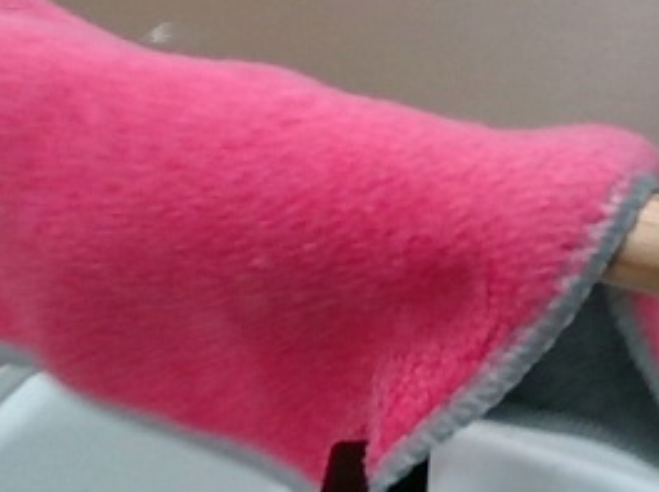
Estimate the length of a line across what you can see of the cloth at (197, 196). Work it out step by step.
Physical span: about 6.6 cm
Edge pixels: (147, 416), (229, 63)
Span in the image = sqrt((229 - 147)^2 + (416 - 63)^2) = 362 px
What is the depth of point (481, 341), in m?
0.14
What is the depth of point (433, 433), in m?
0.14
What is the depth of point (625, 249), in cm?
13.8
